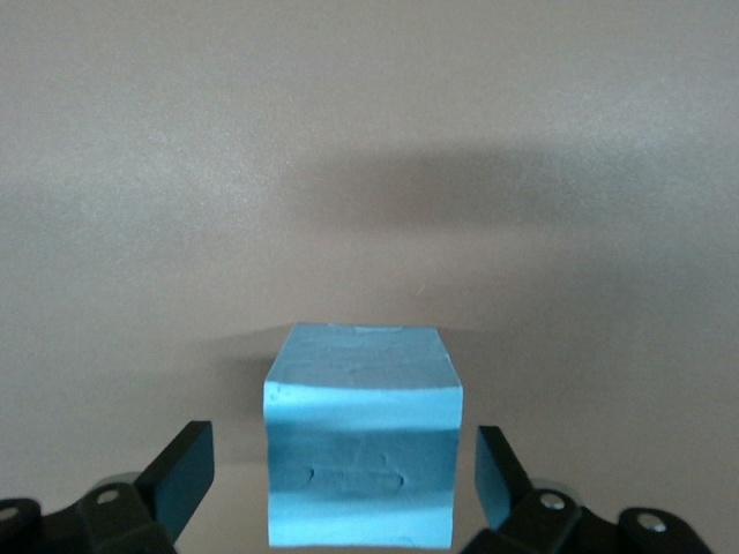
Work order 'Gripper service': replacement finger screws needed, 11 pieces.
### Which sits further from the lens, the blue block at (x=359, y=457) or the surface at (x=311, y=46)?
The surface at (x=311, y=46) is the more distant one.

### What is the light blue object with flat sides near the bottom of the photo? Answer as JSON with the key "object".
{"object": "block"}

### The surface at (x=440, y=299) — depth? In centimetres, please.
That's 18.3 centimetres.

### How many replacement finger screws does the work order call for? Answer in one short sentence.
The work order calls for 11 replacement finger screws.

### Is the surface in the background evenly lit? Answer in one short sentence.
No, it has brighter patches and soft shadows.

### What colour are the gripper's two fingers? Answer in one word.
Black

